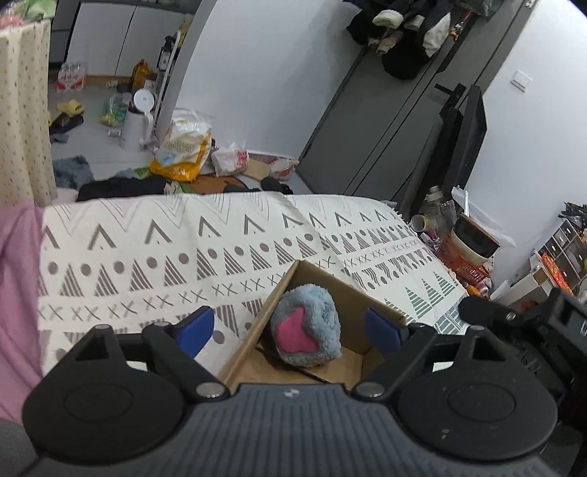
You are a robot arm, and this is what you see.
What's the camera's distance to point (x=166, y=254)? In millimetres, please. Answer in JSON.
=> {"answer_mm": 342}
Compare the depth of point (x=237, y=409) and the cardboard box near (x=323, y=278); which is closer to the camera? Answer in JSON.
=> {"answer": "point (x=237, y=409)"}
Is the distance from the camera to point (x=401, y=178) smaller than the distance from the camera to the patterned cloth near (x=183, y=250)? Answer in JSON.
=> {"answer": false}
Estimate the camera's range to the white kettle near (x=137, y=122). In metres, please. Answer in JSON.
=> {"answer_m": 1.059}
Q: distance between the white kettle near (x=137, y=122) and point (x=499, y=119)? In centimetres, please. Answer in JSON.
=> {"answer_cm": 164.2}
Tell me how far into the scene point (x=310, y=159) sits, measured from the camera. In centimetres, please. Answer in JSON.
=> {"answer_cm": 171.5}
